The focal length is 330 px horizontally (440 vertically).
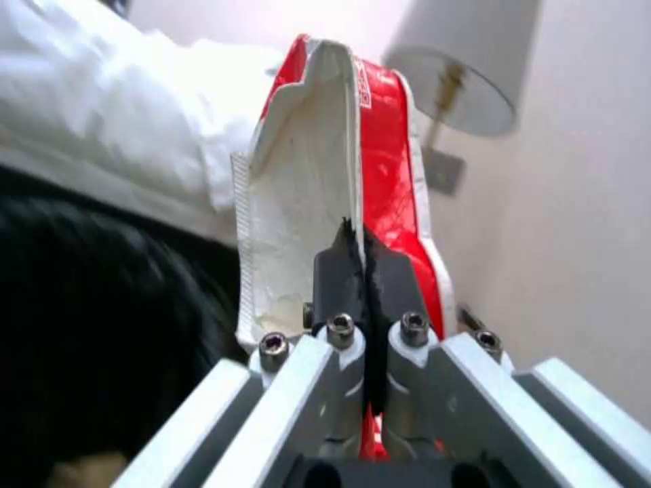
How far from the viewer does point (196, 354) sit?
0.28 m

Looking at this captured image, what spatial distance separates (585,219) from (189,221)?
91.4 centimetres

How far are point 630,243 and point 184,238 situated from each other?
3.216ft

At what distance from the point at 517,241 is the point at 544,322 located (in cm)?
16.8

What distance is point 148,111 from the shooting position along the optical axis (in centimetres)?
59.0

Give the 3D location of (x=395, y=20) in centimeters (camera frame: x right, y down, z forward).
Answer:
(25.9, -63.6, 124.0)

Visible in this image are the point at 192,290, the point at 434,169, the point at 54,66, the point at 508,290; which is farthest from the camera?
the point at 434,169

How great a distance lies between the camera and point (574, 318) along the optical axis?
2.526 ft

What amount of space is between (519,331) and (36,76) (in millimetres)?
1036

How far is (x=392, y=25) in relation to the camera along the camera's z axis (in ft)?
4.09

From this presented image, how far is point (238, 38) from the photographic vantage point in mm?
1887

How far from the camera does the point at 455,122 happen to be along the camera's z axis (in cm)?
87.1

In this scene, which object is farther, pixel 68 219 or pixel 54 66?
pixel 54 66

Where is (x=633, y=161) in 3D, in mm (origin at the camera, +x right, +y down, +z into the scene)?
(706, -145, 758)

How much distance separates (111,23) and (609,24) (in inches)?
44.64

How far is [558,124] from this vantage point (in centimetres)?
86.7

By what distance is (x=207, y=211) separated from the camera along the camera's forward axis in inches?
26.72

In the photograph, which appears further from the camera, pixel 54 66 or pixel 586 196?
pixel 586 196

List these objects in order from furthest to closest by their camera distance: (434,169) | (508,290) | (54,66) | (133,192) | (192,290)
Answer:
1. (434,169)
2. (508,290)
3. (133,192)
4. (54,66)
5. (192,290)

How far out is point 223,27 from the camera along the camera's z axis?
6.614ft

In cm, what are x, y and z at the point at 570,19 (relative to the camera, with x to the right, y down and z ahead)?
(66.3, -46.1, 89.3)

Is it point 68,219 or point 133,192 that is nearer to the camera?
point 68,219

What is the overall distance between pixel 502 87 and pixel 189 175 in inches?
25.05
